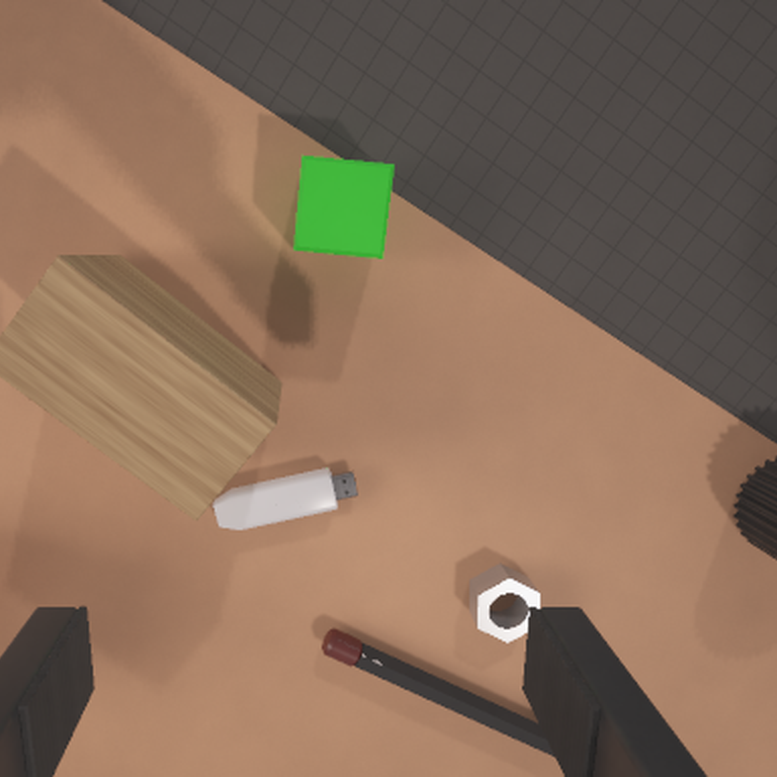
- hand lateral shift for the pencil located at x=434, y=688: Right: 1.6 inches
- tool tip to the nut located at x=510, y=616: 4.5 inches
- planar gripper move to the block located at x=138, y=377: Left: 1.5 inches / up: 1.7 inches
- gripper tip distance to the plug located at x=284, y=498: 3.1 inches
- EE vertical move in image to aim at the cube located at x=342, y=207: Up
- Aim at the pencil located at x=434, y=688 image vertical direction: Down
